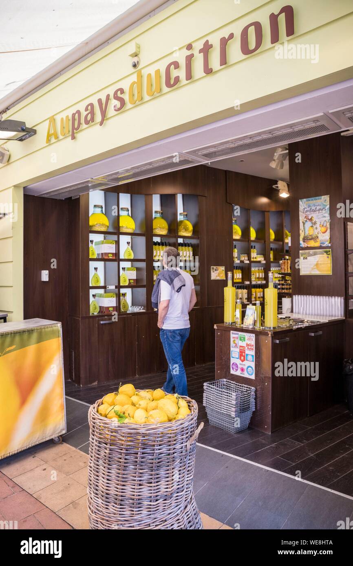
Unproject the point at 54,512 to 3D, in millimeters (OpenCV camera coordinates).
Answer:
(-745, 1401, 2350)

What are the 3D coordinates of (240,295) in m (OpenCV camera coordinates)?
(1.18, 0.22, 7.06)

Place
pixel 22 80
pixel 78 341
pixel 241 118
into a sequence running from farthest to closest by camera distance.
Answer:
pixel 78 341 → pixel 22 80 → pixel 241 118

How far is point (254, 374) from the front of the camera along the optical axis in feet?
11.7

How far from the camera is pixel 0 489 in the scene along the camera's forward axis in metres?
2.64

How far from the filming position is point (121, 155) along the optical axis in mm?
3441

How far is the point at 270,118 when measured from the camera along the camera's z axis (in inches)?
99.6

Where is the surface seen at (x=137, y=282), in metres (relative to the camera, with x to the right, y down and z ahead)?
(-0.58, -0.01, 5.81)

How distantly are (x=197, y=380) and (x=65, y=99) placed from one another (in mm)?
3772

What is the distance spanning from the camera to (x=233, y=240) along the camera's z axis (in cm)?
704

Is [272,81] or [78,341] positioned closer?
[272,81]

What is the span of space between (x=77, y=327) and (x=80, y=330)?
0.35 ft

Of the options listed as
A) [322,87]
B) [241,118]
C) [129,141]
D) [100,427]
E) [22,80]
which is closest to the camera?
[100,427]

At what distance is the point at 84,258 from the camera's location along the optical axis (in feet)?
17.0

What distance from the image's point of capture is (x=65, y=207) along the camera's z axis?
17.7 ft

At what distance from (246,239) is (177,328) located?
12.8 feet

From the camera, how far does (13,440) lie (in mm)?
3023

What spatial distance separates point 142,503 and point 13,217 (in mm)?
4072

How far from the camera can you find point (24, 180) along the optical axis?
4.47 meters

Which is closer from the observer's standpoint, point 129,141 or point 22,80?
point 129,141

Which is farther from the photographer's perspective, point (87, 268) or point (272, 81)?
point (87, 268)

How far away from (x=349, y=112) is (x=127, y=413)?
2.17 m

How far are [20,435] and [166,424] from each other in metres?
2.08
